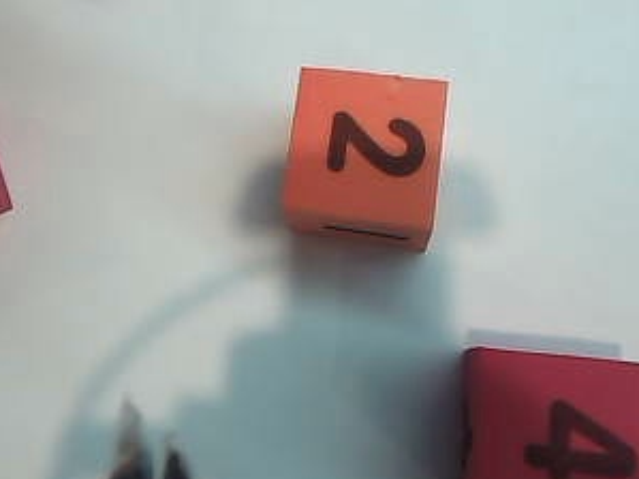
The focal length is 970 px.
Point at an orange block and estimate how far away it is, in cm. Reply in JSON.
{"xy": [364, 165], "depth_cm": 31.9}
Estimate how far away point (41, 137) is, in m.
0.39
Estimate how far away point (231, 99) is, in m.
0.38
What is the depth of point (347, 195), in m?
0.32
